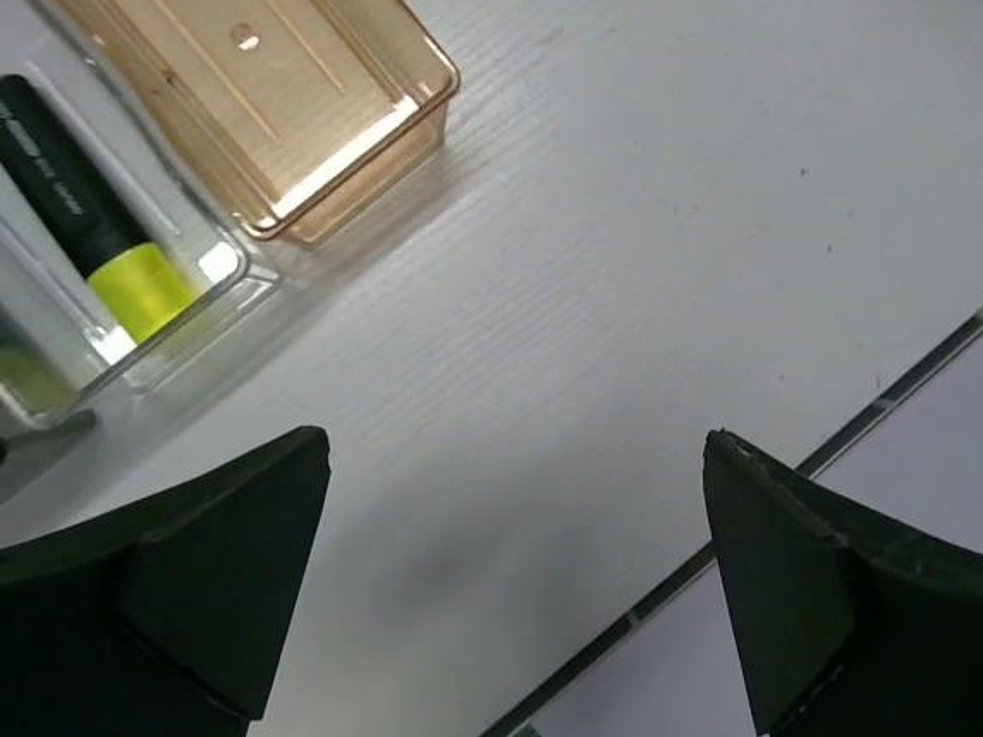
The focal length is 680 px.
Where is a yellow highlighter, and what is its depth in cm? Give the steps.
Location: (86, 215)
Endpoints: (49, 228), (107, 182)
Size in pixels = √((107 - 49)² + (228 - 182)²) = 74 px
Real size ≈ 2.5 cm
Depth = focal length × real size / size in pixels = 680 × 2.5 / 74 = 23.0 cm
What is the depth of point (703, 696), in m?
0.29
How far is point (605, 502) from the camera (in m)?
0.29
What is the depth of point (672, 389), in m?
0.29
